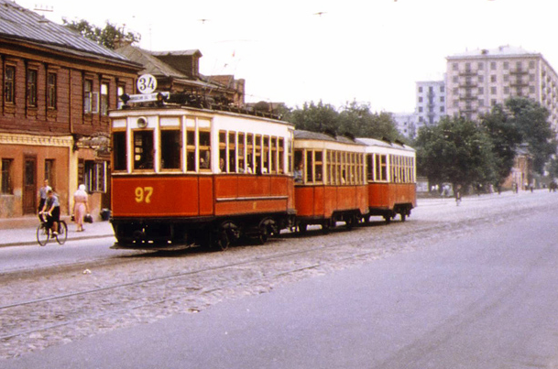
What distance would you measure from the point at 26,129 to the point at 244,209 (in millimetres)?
17120

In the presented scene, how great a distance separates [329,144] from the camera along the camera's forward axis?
28910mm

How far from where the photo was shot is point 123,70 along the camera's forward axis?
44.5 metres

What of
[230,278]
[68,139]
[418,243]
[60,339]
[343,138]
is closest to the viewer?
[60,339]

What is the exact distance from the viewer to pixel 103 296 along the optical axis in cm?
1267

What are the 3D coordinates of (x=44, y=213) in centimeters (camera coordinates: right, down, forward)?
(-635, 80, 2581)

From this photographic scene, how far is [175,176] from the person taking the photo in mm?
20091

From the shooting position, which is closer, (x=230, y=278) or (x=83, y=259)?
(x=230, y=278)

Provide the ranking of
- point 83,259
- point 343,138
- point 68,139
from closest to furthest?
point 83,259 → point 343,138 → point 68,139

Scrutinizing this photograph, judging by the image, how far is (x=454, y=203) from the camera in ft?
239

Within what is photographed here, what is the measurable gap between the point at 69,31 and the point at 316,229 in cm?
1745

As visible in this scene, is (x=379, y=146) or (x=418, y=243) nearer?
(x=418, y=243)

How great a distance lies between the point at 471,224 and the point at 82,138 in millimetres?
16796

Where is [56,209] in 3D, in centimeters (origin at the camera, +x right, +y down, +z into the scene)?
(-605, 68, 2594)

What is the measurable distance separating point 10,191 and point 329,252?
1862 cm

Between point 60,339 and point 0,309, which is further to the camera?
point 0,309

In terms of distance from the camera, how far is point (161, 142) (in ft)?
66.7

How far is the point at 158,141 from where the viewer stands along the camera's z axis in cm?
2028

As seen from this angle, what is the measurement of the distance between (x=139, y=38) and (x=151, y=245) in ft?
174

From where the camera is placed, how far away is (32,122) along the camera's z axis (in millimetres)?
37387

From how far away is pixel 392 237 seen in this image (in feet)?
87.3

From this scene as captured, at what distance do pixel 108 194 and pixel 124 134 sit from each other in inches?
921

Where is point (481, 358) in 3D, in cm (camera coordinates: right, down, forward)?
(172, 148, 843)
